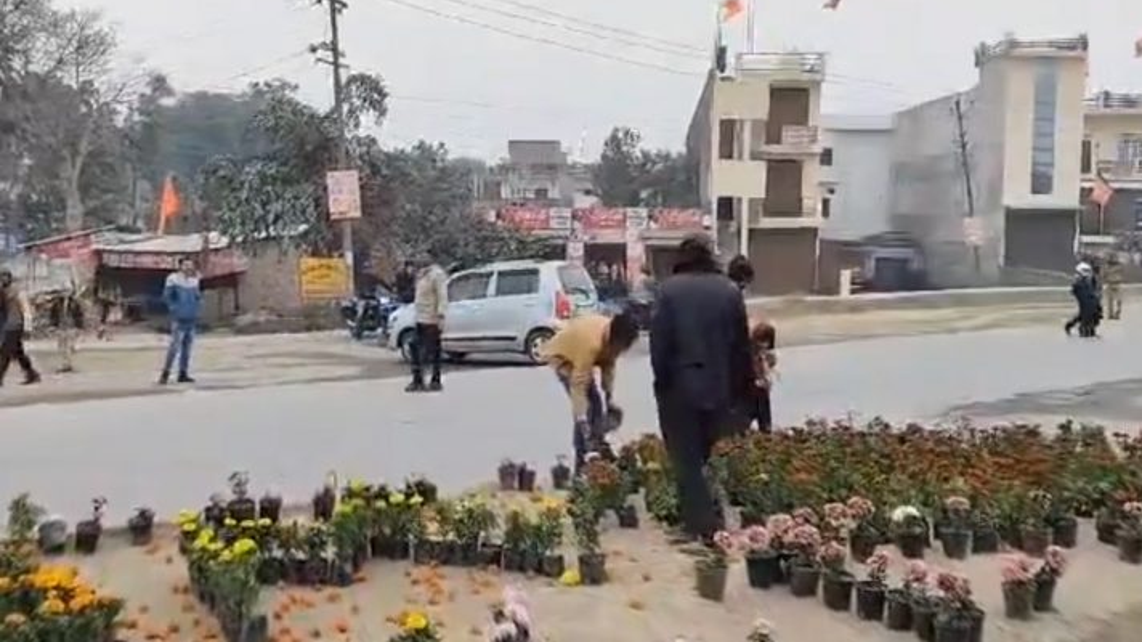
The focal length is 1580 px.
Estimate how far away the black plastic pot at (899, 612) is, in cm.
662.1
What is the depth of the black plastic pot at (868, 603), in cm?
677.0
